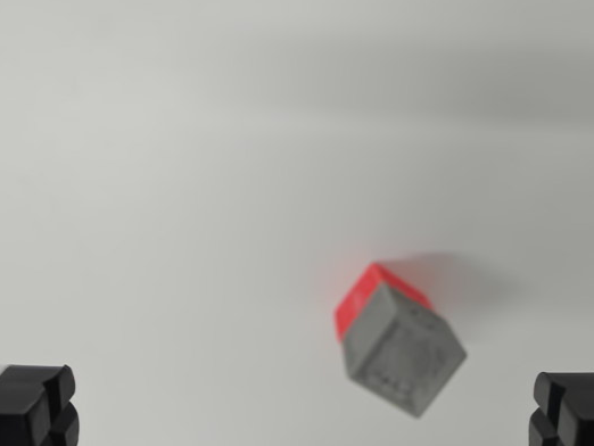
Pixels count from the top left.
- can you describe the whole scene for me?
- a grey cube sits on top of a red one on a plain, pale surface, seen from above. black gripper fingers poke in at the bottom left and bottom right corners, and soft shadows fall across the right side.
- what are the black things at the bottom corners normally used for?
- they look like gripper fingers, which are used for grasping and holding objects.
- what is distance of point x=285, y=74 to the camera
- Depth: 16.2 inches.
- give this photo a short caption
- two stacked blocks between gripper fingers
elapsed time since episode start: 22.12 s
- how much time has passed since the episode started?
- 22.12 seconds have passed since the episode started.
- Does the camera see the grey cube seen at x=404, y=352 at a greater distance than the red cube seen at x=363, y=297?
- no
